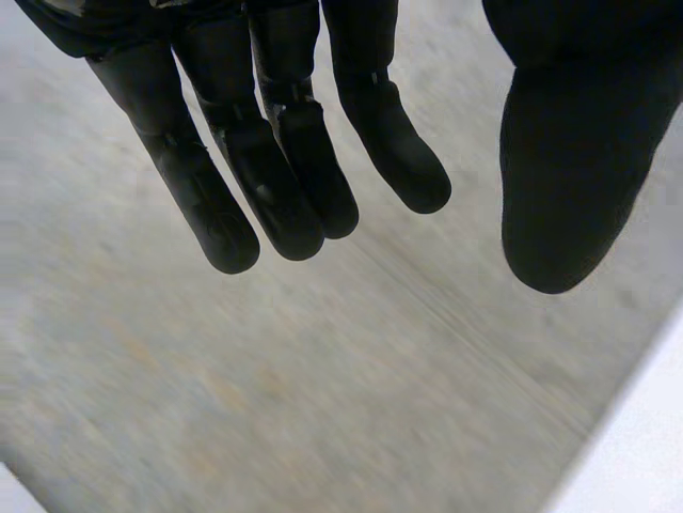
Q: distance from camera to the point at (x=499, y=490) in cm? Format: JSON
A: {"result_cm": 59.0}
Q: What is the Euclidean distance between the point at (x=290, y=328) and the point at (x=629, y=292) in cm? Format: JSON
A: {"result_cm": 54.1}
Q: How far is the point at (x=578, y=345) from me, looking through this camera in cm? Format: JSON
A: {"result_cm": 64.4}
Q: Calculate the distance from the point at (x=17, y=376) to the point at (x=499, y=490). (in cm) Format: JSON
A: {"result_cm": 71.1}
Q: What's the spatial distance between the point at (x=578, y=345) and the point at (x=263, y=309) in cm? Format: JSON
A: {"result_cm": 49.0}
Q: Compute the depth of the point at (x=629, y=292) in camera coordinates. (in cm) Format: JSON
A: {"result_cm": 66.6}
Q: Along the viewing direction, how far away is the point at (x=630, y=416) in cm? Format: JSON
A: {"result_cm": 57.9}
